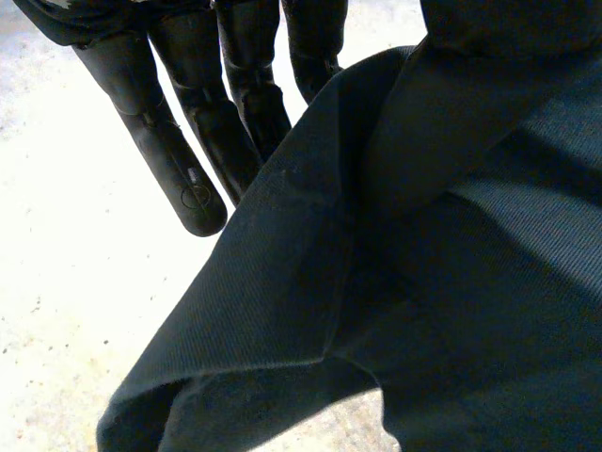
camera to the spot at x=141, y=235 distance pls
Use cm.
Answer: 73.7 cm from the camera.
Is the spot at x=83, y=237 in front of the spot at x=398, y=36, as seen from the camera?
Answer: yes
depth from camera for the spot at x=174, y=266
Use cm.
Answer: 71.9 cm or so.
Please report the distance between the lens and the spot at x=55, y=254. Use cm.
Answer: The camera is 69.5 cm from the spot at x=55, y=254.
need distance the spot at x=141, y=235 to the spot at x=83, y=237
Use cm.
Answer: Around 10.9 cm.
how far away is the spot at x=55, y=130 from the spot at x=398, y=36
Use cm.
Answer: Estimated: 101.0 cm.
